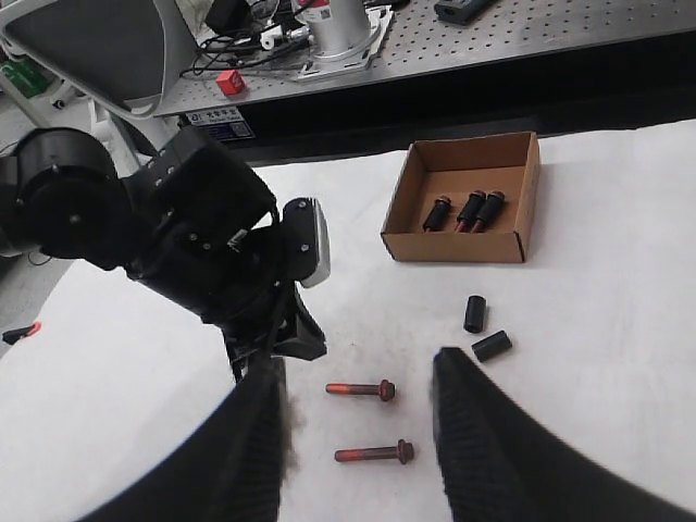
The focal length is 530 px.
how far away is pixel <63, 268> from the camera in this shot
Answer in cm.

217.9 centimetres

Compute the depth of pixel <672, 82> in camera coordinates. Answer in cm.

64.3 centimetres

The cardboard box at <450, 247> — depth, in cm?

56.2 centimetres

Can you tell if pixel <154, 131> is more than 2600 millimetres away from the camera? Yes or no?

no

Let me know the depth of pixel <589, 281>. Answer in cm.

51.2 centimetres

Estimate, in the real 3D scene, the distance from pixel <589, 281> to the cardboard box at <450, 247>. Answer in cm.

13.6 centimetres

